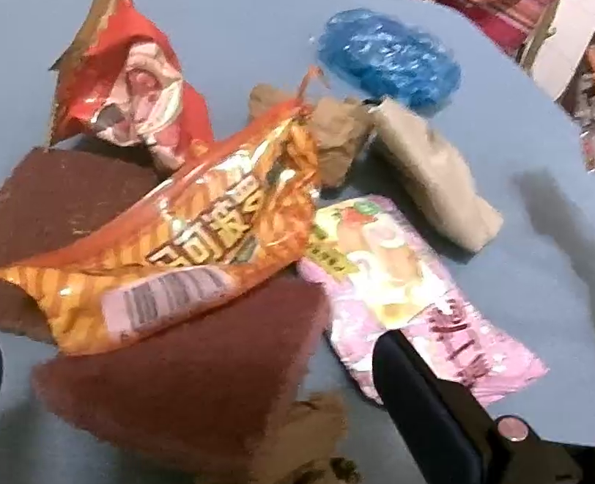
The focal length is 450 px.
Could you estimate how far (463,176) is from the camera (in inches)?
8.06

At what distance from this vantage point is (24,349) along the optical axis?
130 millimetres

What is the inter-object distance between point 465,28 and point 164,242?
49.1cm

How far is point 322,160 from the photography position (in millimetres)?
199

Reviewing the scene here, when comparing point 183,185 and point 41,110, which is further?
point 41,110

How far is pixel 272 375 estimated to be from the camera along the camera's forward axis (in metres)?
0.111

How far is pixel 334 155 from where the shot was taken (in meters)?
0.200

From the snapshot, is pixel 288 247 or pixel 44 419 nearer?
pixel 44 419

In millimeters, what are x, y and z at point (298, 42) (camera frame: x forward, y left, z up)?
(318, -6, 148)

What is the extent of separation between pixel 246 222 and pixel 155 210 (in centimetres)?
3.4

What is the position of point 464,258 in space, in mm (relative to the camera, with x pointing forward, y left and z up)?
(224, -88, -10)

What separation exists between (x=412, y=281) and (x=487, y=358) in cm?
4.6

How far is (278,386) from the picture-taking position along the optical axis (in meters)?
0.108

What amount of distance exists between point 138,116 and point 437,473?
0.512 ft

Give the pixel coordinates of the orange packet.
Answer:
(184, 256)

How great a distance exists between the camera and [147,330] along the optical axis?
0.357ft

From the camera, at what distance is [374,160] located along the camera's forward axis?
0.827ft

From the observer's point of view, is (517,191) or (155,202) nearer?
(155,202)
